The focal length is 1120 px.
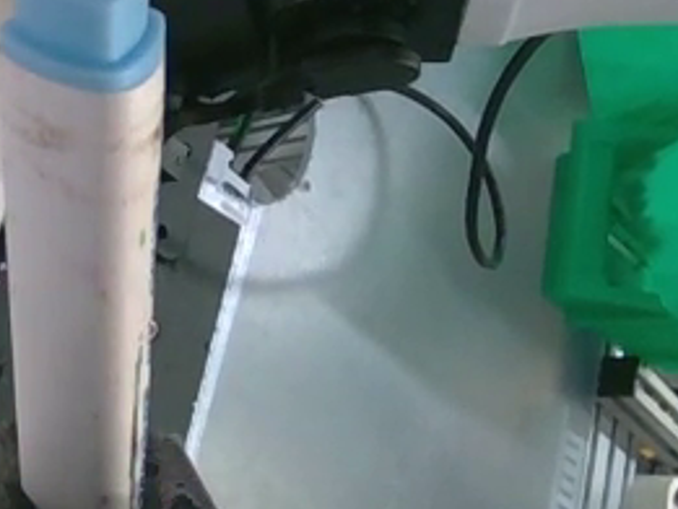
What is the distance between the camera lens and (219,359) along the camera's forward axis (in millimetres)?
502

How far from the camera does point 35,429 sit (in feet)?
0.32

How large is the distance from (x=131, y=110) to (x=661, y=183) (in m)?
0.68

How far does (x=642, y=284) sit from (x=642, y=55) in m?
0.16

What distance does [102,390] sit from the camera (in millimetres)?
96

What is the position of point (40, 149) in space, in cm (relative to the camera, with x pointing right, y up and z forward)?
(-2.3, 0.8, 8.2)

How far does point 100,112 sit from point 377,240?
53.8cm

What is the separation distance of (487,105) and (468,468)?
0.22m

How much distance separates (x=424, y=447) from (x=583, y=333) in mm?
218

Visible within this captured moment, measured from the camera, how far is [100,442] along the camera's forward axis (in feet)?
0.32

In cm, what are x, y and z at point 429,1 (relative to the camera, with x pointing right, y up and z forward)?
(2.7, 8.4, 39.0)

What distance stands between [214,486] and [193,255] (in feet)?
0.34

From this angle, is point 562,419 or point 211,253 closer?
point 211,253

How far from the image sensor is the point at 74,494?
0.330ft

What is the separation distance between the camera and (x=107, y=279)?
89mm

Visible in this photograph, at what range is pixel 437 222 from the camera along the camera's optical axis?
0.67m

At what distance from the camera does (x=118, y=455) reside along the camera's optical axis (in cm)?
10.1

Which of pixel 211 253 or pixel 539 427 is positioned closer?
pixel 211 253

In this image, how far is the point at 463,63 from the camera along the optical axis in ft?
2.33

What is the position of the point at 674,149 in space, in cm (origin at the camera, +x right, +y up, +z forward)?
(19.6, 6.2, 73.6)
